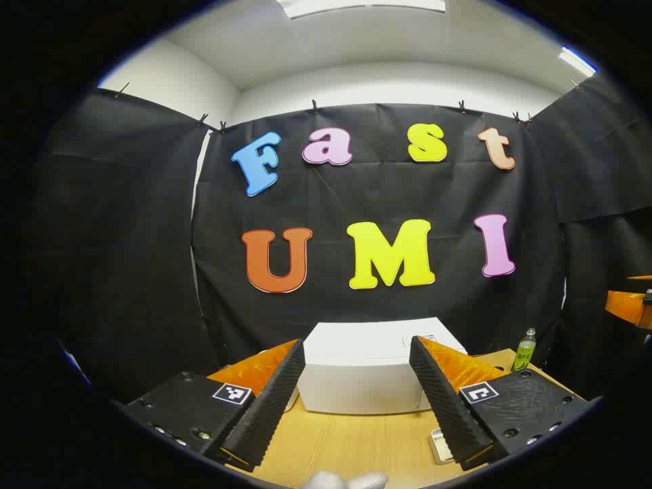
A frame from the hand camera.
Need depth of point x=320, y=147 from the camera. Give it in mm. 940 mm
What's the distance to point x=445, y=208 from the camera position? Give it in mm. 813 mm
I want to know how far point x=415, y=242 is from the camera. Give it in mm. 838 mm
Looking at this photo, what's the depth of the bottle at pixel x=525, y=350? Give it in mm. 373 mm
